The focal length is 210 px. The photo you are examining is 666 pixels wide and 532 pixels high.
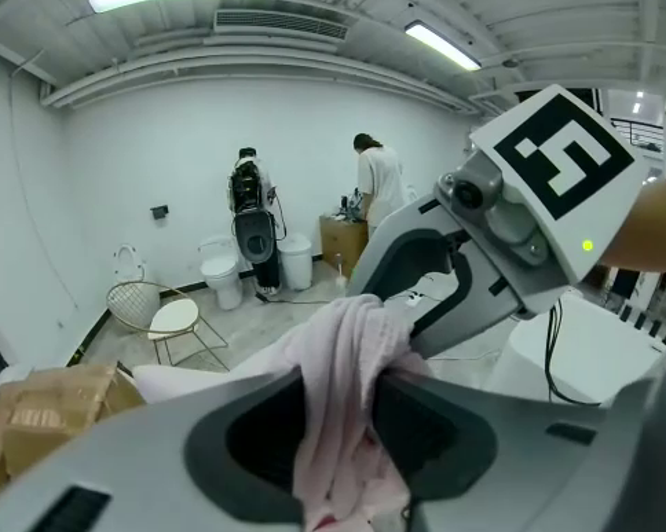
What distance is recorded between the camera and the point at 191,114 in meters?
1.735

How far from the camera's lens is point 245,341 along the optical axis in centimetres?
152.7

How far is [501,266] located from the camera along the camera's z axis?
0.098m

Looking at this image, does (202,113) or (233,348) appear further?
(202,113)

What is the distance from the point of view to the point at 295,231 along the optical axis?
2.754 metres

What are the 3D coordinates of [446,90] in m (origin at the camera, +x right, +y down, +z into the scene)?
(1.952, -3.070, 2.690)

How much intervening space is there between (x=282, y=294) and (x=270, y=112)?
2.163 metres

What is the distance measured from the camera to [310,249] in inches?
85.81

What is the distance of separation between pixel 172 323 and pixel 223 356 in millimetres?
515

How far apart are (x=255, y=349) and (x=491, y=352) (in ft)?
5.771

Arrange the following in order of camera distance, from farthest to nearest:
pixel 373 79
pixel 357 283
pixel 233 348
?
pixel 373 79 > pixel 233 348 > pixel 357 283

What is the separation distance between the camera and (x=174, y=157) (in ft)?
5.936

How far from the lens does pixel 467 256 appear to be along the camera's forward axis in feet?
0.368

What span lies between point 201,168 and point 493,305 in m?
2.702

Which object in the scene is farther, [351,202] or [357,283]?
[351,202]

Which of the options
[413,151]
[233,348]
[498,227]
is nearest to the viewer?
[498,227]

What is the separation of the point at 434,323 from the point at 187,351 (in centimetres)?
189.1

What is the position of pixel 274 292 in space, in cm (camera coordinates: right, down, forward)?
(-62.9, 28.1, 217.8)

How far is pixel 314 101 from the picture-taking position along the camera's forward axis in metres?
2.261

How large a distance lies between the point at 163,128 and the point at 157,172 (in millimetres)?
493

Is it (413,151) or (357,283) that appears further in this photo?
(413,151)

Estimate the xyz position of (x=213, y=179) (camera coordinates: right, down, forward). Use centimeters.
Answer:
(-136.0, -99.6, 209.8)

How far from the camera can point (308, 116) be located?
2.307m
